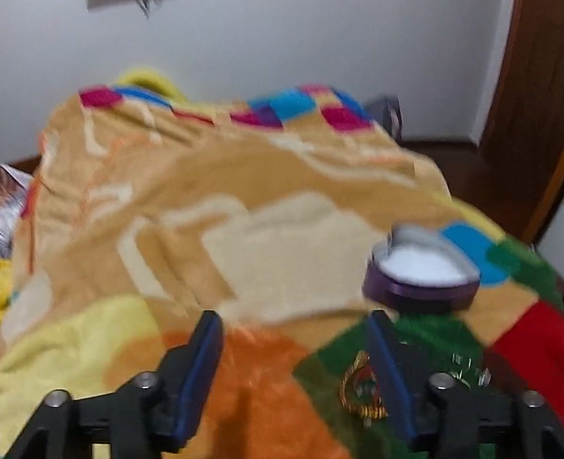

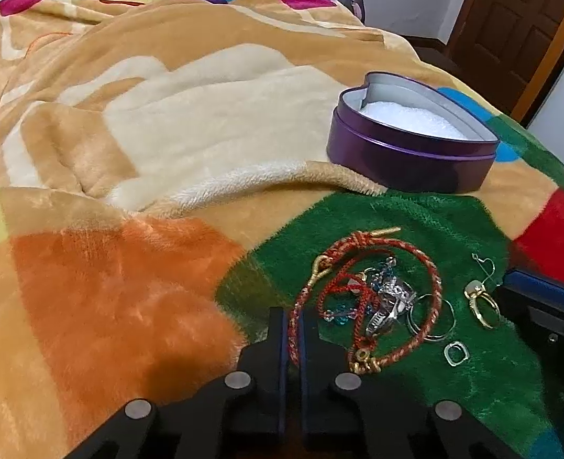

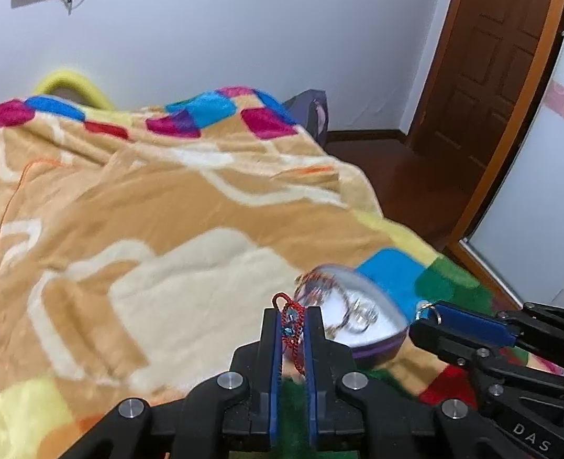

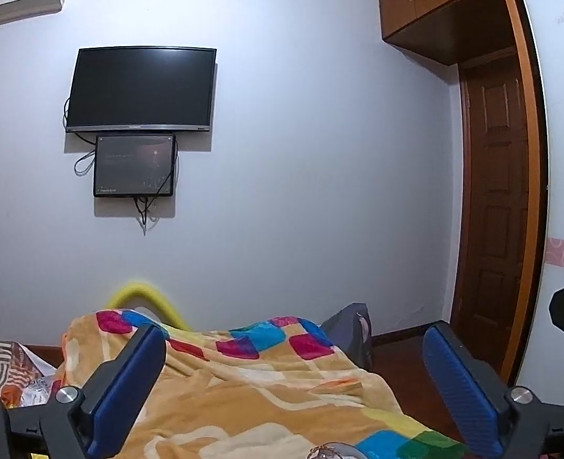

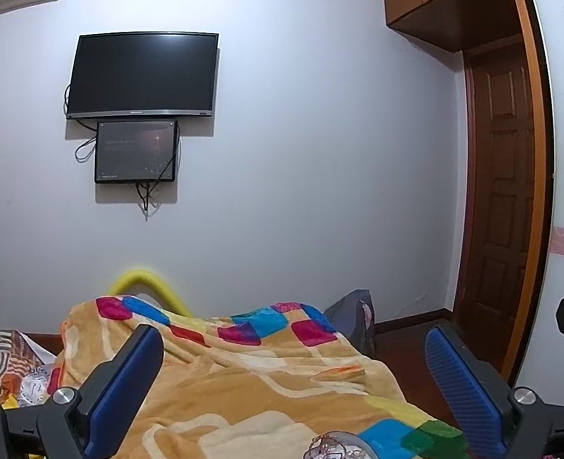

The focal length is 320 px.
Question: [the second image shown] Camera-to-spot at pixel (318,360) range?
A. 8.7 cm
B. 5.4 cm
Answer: A

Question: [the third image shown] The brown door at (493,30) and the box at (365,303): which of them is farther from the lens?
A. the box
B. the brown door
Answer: B

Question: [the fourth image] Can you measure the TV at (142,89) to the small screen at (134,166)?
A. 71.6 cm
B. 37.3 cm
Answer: B

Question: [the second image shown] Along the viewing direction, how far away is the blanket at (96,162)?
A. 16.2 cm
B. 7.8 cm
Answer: A

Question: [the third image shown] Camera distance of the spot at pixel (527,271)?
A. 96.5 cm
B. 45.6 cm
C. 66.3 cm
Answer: A

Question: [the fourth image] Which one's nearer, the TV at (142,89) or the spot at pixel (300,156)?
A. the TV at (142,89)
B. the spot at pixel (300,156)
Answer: A

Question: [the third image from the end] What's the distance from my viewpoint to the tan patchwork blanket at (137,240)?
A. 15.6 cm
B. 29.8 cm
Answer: B

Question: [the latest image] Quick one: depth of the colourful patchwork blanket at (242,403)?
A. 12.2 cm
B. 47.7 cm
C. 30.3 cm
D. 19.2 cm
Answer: B

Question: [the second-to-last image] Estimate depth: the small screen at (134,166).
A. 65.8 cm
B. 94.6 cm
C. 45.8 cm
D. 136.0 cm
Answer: D

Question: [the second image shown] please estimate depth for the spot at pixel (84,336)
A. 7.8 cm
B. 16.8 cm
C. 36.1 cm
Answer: A

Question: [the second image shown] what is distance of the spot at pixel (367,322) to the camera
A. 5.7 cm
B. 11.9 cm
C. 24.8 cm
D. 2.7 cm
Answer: B

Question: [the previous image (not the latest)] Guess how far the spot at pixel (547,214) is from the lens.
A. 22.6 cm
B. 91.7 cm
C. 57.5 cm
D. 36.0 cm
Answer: B

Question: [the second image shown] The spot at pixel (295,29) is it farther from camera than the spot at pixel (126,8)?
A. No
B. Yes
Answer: A

